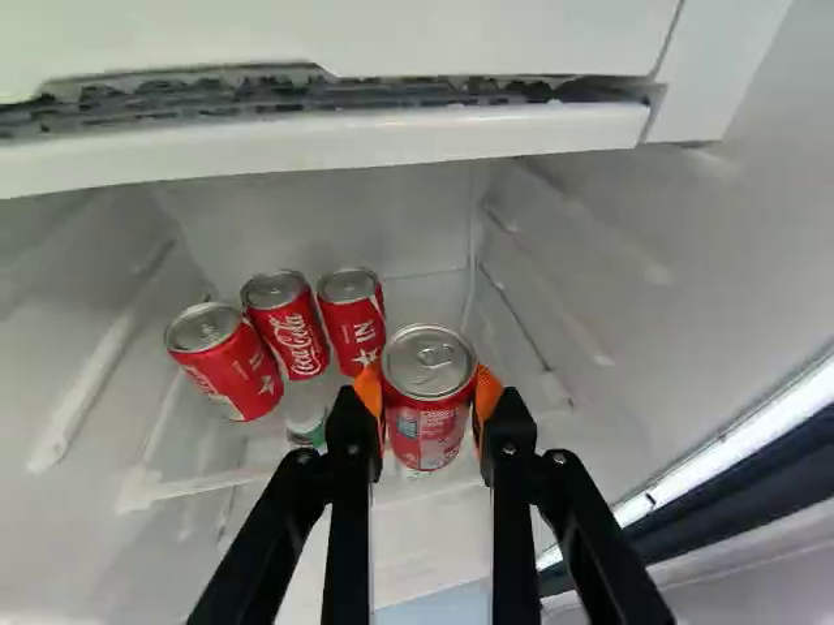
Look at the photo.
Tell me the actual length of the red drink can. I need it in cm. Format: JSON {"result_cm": 7.6}
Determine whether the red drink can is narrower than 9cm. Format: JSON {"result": true}
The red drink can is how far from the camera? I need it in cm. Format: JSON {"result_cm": 14.6}
